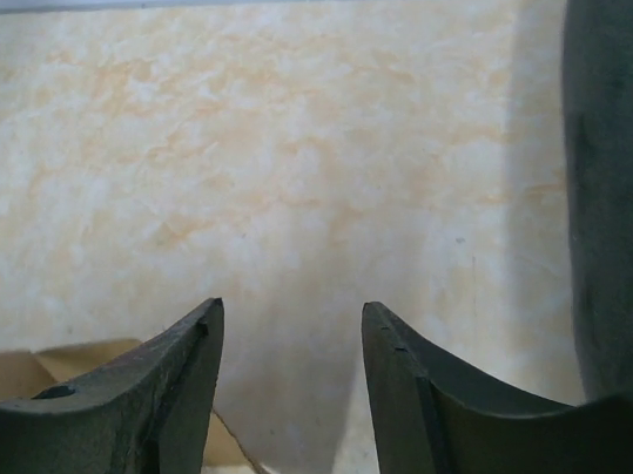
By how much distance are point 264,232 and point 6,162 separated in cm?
34.2

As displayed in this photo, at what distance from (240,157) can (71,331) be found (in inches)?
9.15

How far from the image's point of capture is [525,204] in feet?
1.146

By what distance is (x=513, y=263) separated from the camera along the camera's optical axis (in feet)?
1.115

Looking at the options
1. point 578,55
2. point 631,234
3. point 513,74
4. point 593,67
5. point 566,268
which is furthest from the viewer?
point 513,74

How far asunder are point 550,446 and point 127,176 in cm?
47.5

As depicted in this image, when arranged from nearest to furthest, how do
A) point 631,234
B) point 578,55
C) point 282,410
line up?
1. point 631,234
2. point 578,55
3. point 282,410

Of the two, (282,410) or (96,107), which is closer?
(282,410)

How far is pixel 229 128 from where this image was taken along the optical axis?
1.451 feet

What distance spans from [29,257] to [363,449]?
38.6cm

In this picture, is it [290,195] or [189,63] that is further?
[189,63]

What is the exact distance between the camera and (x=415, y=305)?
1.149 feet

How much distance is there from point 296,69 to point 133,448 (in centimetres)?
41.9

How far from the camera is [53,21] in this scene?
1.835 ft

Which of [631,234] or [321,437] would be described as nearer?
[631,234]

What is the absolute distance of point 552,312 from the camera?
1.063 ft

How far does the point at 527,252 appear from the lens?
33.9cm

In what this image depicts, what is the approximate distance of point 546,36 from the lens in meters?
0.381

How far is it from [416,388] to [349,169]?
0.325 meters

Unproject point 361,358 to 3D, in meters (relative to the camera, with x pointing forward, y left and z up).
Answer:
(0.350, -0.034, -0.093)

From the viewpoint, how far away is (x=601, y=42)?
0.226 m

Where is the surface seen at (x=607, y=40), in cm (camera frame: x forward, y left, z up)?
(22.0, -13.5, 9.1)

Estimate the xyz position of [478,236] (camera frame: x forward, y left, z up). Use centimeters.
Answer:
(35.2, -12.2, 0.0)
